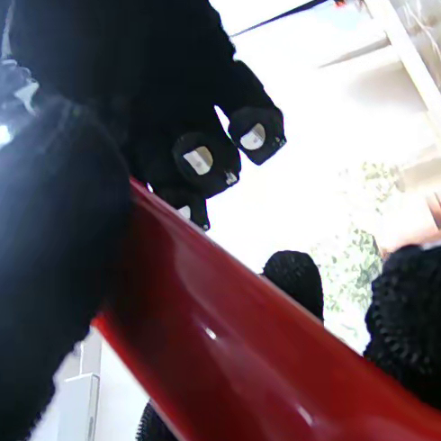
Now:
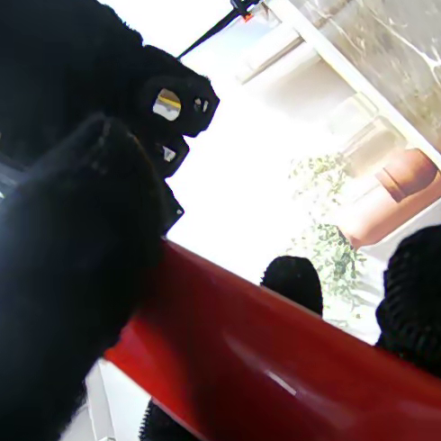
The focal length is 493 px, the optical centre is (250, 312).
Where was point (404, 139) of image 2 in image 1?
out of view
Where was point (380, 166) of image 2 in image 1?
[432, 189]
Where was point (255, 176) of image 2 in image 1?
[305, 165]
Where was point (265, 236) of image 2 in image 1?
[303, 225]
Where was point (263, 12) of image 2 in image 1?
[357, 3]
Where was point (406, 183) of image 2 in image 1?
out of view
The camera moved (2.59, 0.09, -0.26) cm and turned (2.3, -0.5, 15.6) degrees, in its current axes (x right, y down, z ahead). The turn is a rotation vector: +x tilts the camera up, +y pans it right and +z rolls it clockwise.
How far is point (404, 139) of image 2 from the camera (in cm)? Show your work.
In image 1: out of view, so can't triangulate
Depth ≈ 70.7 cm
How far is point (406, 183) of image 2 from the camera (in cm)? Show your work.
In image 1: out of view, so can't triangulate
Depth ≈ 68.8 cm
